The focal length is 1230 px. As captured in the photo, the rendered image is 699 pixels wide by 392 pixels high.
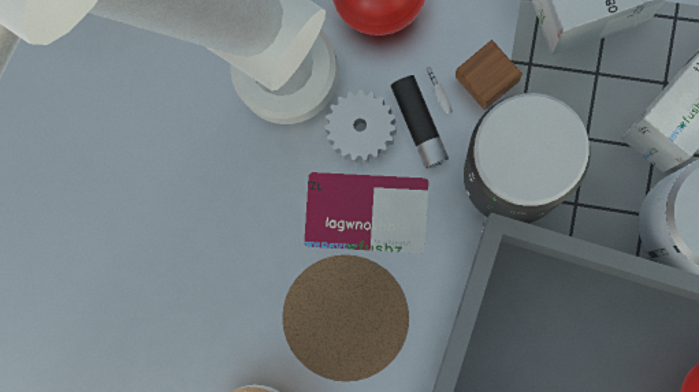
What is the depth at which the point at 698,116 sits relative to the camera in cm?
78.0

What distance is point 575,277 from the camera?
2.845 feet

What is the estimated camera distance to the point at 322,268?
878 millimetres

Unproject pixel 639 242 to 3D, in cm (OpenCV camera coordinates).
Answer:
(20.0, 3.2, 86.9)

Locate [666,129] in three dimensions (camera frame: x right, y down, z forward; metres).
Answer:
(0.196, -0.041, 0.780)

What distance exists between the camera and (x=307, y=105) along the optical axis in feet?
2.82

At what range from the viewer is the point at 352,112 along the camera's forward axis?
2.846 feet

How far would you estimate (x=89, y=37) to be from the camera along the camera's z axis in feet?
2.98

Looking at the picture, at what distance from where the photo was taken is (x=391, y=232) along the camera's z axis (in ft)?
2.89

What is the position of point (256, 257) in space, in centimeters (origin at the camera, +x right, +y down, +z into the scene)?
(-6.7, 4.4, 88.6)

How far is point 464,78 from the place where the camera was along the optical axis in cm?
85.6

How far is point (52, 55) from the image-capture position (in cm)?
91.0
